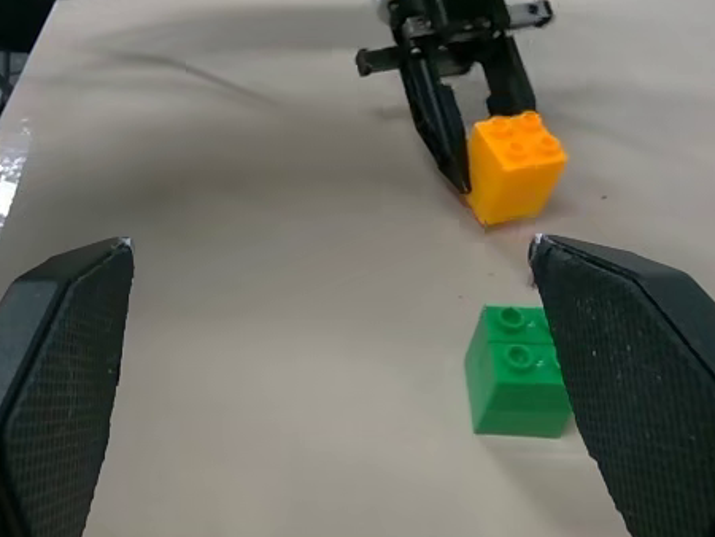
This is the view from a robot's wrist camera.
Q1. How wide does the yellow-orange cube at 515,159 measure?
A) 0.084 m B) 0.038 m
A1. B)

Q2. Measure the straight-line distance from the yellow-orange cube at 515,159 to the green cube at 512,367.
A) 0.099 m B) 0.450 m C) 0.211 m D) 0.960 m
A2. A)

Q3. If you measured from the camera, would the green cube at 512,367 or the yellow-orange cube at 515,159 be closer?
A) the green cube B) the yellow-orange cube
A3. A)

